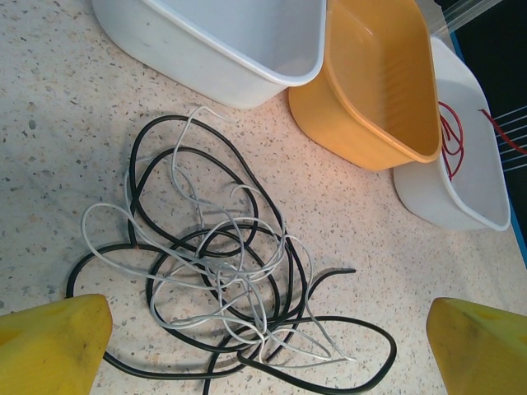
Query: To aim at the white tub at pixel (205, 58), must I shift up or down in what my camera sees? Reply in plain English.
Result: Going by the hand-eye camera, the hand must shift toward the white tub at pixel (205, 58) up.
Query: Determine the lateral and vertical displacement of the end effector required to align it with the orange tub at pixel (379, 90) in the gripper's own frame. Reply in plain English.
Result: For a straight-on approach to the orange tub at pixel (379, 90), shift the end effector 13.7 centimetres to the right and 1.0 centimetres up.
Query: Estimate the distance between the camera and the white tub at pixel (205, 58). Reply in plain English.
Result: The white tub at pixel (205, 58) sits 19.6 centimetres from the camera.
Query: Tell me the along-axis distance from the gripper's tips to the orange tub at pixel (379, 90). Reply in plain English.
Result: Counting only the direction the gripper points, the orange tub at pixel (379, 90) is ahead of the jaw tips by 35.2 centimetres.
Query: How far to the left or right of where the gripper is pointing is the white tub at pixel (205, 58)? Reply in plain English.
Result: The horizontal offset in the image from the tool tip to the white tub at pixel (205, 58) is 4.0 centimetres to the left.
